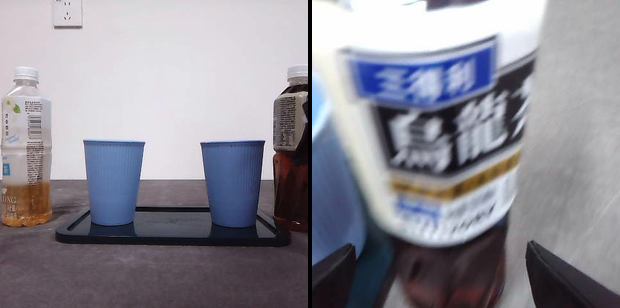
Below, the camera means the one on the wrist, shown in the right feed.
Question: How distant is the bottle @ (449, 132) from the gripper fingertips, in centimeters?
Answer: 6.3 cm

